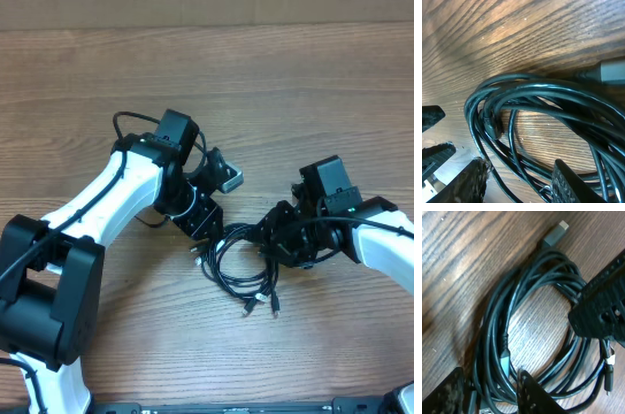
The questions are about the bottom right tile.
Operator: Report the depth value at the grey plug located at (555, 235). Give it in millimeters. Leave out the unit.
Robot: 155
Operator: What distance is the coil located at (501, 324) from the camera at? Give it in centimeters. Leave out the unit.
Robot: 12.8
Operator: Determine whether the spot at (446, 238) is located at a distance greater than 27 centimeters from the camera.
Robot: Nope
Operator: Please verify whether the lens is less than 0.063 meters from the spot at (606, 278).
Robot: Nope
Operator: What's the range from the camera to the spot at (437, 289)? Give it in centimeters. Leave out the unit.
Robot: 11.4
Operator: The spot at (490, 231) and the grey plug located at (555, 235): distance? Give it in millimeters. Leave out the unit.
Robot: 56
